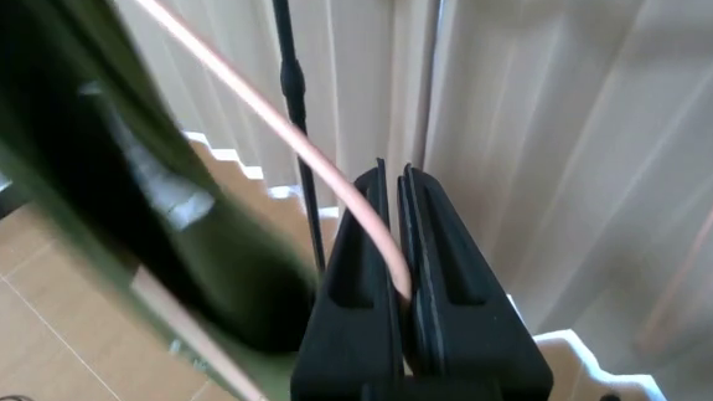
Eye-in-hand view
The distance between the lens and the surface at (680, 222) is 67.4 centimeters.
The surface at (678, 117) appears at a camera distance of 56.2 centimeters.
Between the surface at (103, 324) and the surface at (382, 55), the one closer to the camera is the surface at (382, 55).
